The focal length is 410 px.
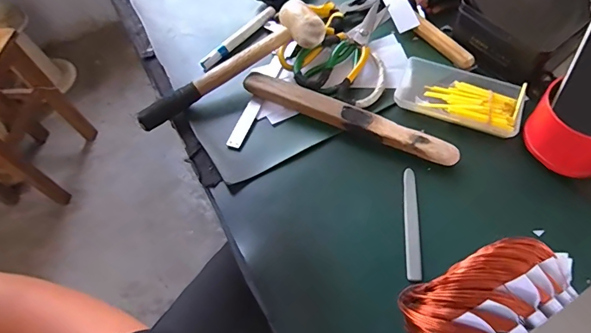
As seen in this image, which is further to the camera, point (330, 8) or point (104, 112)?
point (104, 112)

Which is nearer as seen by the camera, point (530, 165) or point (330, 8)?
point (530, 165)

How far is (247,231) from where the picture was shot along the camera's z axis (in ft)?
1.492

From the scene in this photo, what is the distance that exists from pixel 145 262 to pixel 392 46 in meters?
1.071

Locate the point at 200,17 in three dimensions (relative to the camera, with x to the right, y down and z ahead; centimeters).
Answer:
(-14.3, -22.8, 65.0)

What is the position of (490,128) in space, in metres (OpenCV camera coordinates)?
(0.233, -0.045, 0.467)

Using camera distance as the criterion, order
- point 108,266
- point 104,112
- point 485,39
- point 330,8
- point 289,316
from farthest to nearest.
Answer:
point 104,112, point 108,266, point 330,8, point 485,39, point 289,316

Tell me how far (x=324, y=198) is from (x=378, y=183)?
0.210 feet

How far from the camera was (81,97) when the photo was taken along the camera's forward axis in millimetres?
1587

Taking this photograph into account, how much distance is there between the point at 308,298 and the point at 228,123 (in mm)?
242

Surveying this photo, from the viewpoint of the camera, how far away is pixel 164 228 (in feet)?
4.421

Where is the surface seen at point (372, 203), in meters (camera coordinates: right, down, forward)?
(0.087, 0.042, 0.451)

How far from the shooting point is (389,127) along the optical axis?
47.3 centimetres

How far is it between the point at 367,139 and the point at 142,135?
1.183 meters

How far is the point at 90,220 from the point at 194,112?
103.0cm

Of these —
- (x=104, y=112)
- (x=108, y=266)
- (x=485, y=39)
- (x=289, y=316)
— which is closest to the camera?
(x=289, y=316)

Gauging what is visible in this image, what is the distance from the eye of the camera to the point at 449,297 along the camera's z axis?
222 mm

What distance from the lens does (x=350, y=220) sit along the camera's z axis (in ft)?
1.465

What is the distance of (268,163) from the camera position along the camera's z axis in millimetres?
486

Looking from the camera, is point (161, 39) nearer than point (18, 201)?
Yes

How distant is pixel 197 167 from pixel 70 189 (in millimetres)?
1108

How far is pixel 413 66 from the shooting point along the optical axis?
0.529 m

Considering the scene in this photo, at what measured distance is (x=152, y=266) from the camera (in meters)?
1.310
